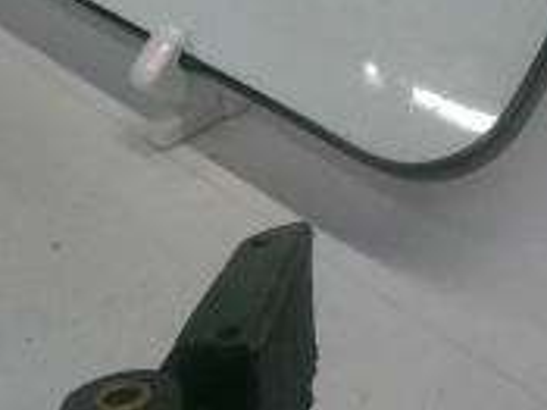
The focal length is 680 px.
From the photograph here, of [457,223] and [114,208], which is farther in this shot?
[114,208]

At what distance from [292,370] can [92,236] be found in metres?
0.144

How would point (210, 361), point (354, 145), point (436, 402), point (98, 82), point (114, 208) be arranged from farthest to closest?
1. point (98, 82)
2. point (114, 208)
3. point (354, 145)
4. point (436, 402)
5. point (210, 361)

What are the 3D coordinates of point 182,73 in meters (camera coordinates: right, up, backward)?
(-0.028, 0.042, -0.233)

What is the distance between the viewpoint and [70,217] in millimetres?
226

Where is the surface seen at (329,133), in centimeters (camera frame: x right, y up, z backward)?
(1.6, 2.0, -19.5)

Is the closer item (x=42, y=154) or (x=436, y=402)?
(x=436, y=402)

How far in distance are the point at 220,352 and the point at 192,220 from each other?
0.149 meters

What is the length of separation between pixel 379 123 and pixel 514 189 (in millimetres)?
59

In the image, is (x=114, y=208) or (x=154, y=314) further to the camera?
(x=114, y=208)

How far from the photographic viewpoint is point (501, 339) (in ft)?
0.568

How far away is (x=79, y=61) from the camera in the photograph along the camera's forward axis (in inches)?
11.53

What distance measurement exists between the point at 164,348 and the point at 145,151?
3.30 inches

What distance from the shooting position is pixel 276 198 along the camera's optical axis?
0.222 meters

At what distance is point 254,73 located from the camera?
0.212 meters

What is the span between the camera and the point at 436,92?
0.583ft

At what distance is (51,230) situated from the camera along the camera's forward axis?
0.730 ft

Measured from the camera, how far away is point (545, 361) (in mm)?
166

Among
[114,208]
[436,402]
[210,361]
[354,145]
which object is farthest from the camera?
[114,208]

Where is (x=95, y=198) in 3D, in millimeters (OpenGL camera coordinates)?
(-55, 2, -232)

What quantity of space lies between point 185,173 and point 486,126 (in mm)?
107

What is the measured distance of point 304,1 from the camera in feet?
0.679

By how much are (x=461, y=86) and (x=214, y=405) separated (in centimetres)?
12.6
